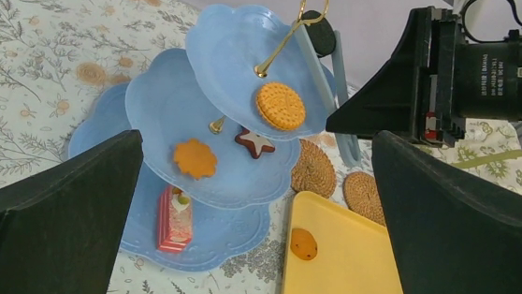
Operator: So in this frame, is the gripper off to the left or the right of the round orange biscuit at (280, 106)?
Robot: left
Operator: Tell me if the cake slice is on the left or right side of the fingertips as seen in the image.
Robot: left
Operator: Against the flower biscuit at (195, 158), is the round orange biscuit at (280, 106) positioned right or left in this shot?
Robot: right
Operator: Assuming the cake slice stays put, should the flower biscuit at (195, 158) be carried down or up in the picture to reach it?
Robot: down
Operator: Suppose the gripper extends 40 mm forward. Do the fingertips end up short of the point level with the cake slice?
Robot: yes
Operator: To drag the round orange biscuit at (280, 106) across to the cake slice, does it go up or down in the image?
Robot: down
